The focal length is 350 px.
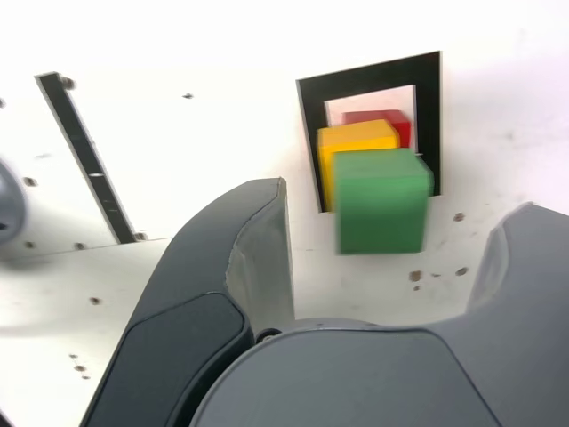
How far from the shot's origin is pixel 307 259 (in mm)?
311

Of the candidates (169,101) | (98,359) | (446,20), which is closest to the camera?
(446,20)

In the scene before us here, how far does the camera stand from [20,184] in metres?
0.30

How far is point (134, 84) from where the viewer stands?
0.831ft

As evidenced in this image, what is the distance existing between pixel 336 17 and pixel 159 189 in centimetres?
18.8

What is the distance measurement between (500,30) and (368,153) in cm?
13.7

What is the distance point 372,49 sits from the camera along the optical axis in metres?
0.23

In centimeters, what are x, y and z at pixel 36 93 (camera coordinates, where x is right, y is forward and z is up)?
(-18.7, 26.2, 9.2)

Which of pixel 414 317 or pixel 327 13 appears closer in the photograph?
pixel 327 13

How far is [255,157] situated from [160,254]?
133 millimetres

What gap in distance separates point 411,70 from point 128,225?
261mm

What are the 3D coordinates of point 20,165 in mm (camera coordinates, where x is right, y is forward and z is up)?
(-222, 291, 41)

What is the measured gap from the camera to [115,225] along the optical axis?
31.1 cm

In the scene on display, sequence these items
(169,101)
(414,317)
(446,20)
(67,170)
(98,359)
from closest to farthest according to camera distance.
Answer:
1. (446,20)
2. (169,101)
3. (67,170)
4. (414,317)
5. (98,359)

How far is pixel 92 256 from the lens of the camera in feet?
1.08

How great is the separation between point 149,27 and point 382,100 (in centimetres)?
16.9

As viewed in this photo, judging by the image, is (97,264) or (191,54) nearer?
(191,54)

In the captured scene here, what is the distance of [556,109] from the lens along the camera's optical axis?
0.24 meters

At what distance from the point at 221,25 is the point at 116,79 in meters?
0.09

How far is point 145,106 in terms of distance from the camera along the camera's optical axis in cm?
26.0

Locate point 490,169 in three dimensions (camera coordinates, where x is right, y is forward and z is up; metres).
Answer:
(0.159, 0.262, 0.034)

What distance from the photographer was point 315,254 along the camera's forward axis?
30.9 centimetres

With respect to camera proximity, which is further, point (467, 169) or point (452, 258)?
point (452, 258)
